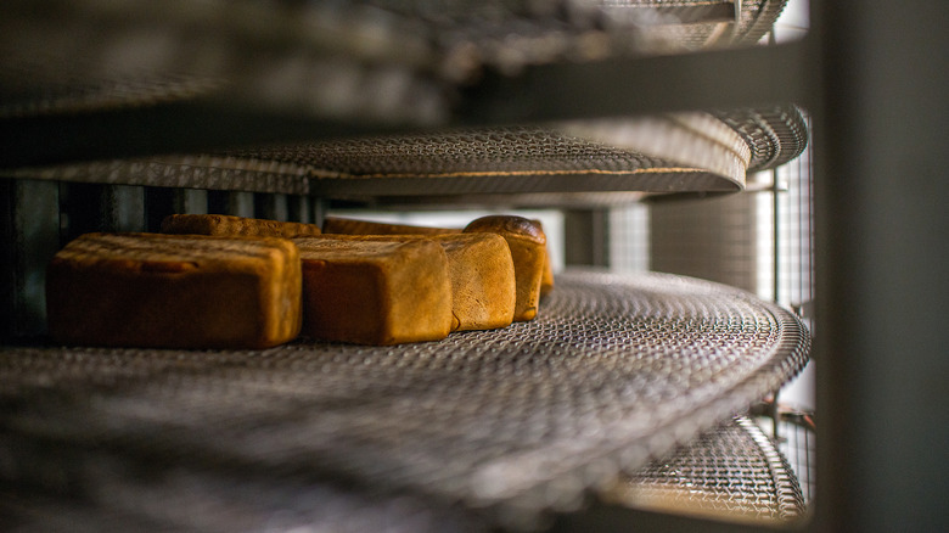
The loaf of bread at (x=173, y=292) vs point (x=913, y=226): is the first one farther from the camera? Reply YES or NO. YES
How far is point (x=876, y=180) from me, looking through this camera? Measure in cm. 41.5 centimetres
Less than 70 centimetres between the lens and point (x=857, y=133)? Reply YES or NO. YES
